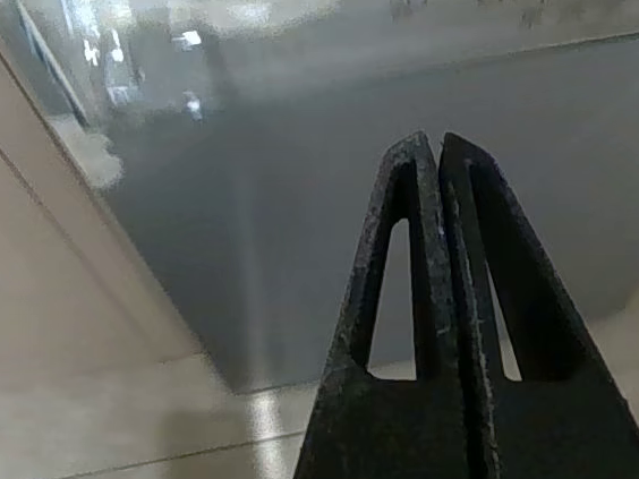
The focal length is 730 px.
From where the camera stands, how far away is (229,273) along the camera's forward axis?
2.568 ft

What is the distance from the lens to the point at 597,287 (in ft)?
3.117

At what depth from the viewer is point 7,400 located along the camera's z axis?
1159 mm

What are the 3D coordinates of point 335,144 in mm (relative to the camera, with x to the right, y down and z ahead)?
(15, -81, 612)

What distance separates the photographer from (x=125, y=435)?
1.101m

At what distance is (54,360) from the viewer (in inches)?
43.93

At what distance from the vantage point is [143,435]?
1097mm

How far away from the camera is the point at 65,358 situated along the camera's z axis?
1.115 metres

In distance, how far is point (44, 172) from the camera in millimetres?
768

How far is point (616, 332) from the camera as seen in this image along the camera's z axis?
1085mm

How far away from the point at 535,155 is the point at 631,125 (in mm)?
95

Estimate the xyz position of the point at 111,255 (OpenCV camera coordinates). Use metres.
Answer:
(-0.250, 0.017, 0.908)

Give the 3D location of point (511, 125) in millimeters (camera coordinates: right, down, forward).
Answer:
(170, -101, 628)
